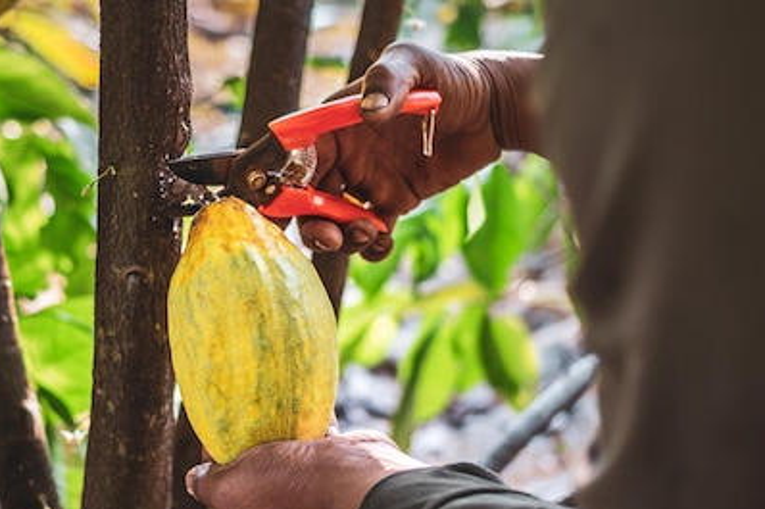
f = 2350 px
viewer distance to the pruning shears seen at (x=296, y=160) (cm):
166.6
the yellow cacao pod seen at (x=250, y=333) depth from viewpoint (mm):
1545
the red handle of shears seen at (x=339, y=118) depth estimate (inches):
64.4
